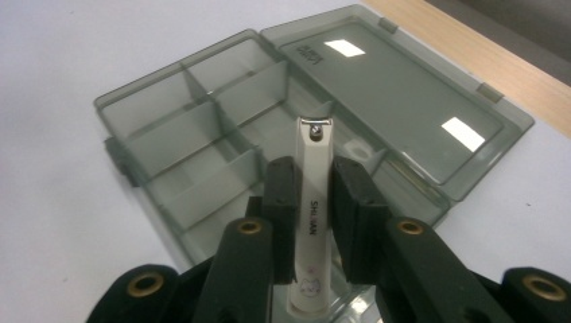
So how far away from us is the box @ (202, 155) in this picture? (in centimeters) 22.0
how far apart the box @ (202, 155) and the white nail clipper @ (311, 202)
(in centimeters) 15.2
Looking at this photo, what's the depth of the white nail clipper @ (311, 202)? (in centimeters) 8.6
Order the spot at (209, 20) and the spot at (356, 93) by distance to the camera: which is closest? spot at (356, 93)
Is the spot at (375, 61) nearer the camera than the spot at (245, 163), or is it the reverse? spot at (245, 163)
Depth-wise, the spot at (380, 73) or the spot at (77, 298): which comes first? spot at (77, 298)
